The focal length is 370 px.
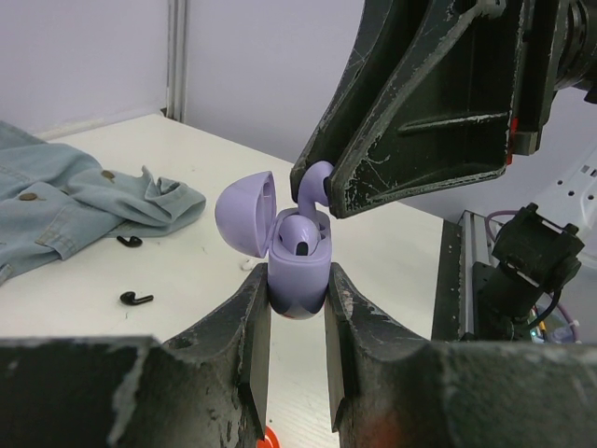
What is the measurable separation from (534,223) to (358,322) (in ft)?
1.39

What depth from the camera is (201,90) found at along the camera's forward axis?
86.8cm

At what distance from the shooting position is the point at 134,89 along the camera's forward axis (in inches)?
30.93

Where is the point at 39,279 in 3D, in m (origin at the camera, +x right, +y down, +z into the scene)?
(-0.280, 0.059, 0.380)

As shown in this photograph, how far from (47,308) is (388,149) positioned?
379 millimetres

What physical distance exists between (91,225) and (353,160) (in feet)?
1.36

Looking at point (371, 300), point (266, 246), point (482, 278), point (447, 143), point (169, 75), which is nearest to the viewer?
point (266, 246)

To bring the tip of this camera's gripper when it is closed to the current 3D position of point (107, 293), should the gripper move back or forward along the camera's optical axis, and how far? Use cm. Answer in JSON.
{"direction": "forward", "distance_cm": 23.6}

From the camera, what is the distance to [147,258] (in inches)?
17.49

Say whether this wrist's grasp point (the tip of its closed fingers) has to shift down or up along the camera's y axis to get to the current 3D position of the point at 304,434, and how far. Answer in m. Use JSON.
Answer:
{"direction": "down", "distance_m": 0.160}

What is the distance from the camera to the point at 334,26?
703 millimetres

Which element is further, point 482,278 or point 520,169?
point 520,169

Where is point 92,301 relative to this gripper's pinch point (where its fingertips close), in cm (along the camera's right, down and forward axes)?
(-21.5, 6.2, 22.2)

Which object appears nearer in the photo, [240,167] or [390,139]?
[390,139]

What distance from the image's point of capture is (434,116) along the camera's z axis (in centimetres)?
13.3

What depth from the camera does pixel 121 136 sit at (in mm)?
714

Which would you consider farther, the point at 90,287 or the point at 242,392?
the point at 90,287

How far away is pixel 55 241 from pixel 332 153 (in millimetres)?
387

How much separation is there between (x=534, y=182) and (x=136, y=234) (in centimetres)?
71.4

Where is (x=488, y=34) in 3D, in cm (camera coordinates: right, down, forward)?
(6.7, -6.9, 13.1)

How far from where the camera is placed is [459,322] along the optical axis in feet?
1.59

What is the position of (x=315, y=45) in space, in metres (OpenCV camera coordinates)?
(0.023, -0.359, 0.731)

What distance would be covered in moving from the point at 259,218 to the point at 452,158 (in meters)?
0.08

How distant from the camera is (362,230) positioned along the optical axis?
24.13 inches

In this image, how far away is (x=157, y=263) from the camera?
440 mm

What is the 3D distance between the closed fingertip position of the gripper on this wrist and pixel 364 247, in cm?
43.2

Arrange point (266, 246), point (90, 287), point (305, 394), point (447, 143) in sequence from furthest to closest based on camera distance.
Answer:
point (90, 287) > point (305, 394) > point (447, 143) > point (266, 246)
